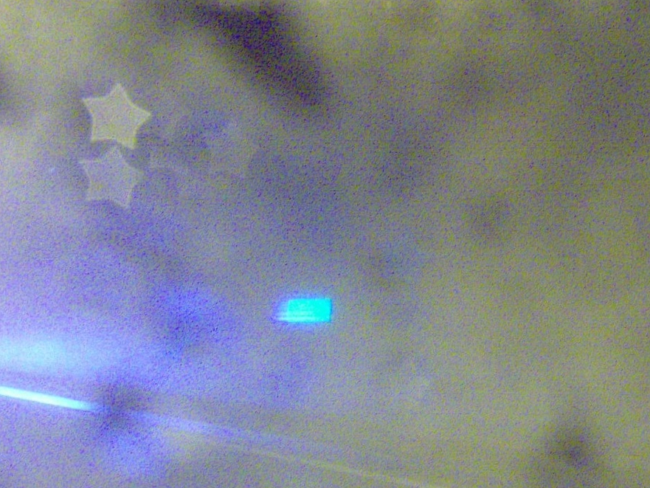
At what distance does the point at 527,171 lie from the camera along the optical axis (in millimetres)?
7293

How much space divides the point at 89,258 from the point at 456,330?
30.9 feet

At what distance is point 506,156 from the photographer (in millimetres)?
7420

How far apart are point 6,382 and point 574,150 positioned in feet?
44.4

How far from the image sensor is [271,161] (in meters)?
10.5

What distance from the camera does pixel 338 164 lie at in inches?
371

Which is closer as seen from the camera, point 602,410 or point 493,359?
point 602,410

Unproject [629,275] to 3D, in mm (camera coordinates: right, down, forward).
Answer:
(2768, 262, 6363)

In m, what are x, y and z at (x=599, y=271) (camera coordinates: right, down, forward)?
(2.56, 0.24, 6.58)

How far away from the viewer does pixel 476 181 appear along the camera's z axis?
7761mm

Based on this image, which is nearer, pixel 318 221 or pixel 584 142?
pixel 584 142

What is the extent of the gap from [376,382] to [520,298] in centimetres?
220

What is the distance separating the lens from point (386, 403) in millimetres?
8498

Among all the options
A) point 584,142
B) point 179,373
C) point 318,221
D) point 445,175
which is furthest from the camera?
point 179,373

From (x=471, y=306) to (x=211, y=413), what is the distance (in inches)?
181

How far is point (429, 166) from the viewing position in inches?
328

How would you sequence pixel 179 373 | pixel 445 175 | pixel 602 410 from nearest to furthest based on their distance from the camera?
pixel 602 410
pixel 445 175
pixel 179 373

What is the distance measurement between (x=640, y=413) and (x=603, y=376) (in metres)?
0.47

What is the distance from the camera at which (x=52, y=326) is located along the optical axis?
54.3 ft

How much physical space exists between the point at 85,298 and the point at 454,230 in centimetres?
957

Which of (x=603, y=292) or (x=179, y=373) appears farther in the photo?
(x=179, y=373)

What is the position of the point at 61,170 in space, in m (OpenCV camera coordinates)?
(-4.99, -1.35, 15.44)

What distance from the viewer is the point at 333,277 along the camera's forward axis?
31.3 feet
